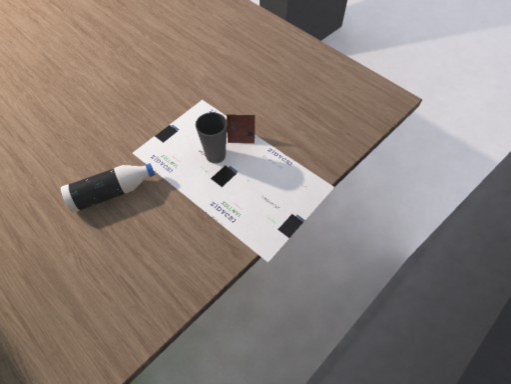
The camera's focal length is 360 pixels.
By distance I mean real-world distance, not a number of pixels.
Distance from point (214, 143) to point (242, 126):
11.3 cm
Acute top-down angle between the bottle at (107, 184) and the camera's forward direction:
64 deg
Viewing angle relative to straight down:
32 deg
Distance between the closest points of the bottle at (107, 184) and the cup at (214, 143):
12.2 cm
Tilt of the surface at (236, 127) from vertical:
20 deg
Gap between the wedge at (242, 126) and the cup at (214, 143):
2.4 cm
